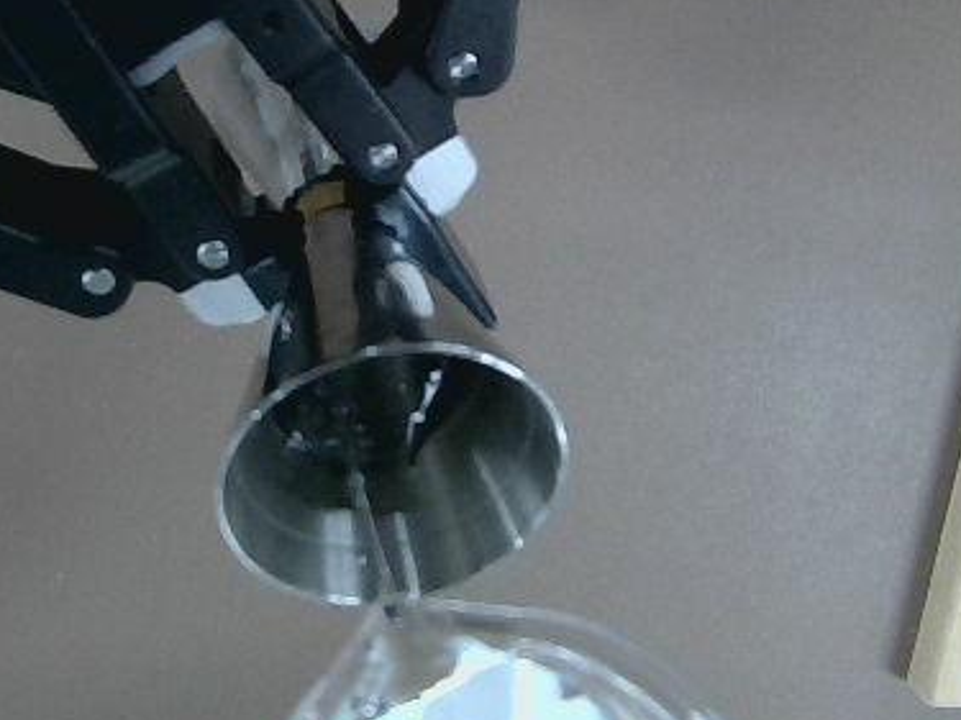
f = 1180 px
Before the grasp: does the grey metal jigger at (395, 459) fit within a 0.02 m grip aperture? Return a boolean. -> False
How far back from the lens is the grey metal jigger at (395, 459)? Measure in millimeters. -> About 179 mm.
